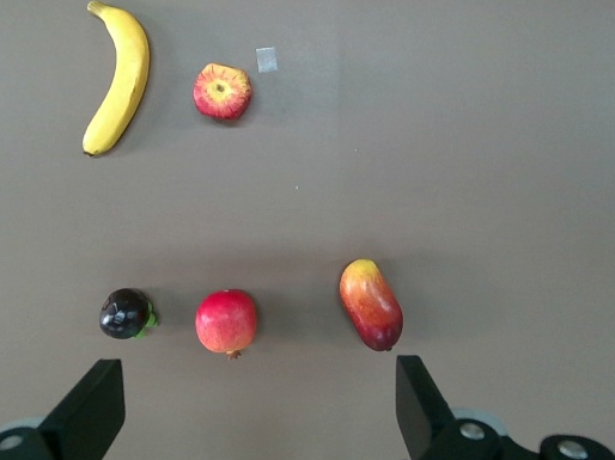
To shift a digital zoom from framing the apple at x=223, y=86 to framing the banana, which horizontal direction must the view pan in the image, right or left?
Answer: left
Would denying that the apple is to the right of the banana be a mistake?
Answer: yes
